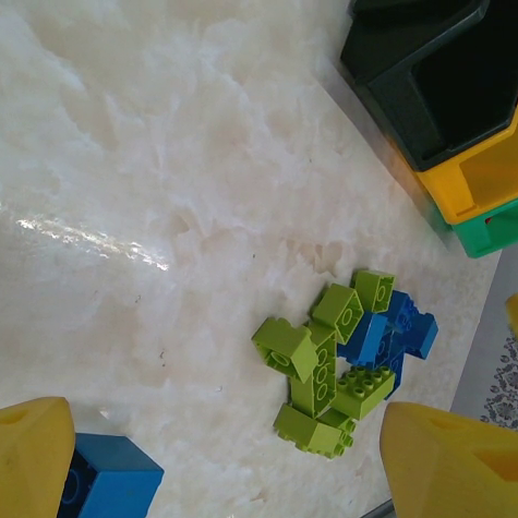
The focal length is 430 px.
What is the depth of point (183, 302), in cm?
22.3
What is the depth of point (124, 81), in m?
0.170
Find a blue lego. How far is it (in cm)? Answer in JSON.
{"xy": [360, 349], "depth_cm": 32.7}
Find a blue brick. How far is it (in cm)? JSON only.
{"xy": [419, 340], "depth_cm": 43.6}
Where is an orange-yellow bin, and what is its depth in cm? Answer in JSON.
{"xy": [489, 175], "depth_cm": 40.3}
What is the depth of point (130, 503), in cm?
18.4
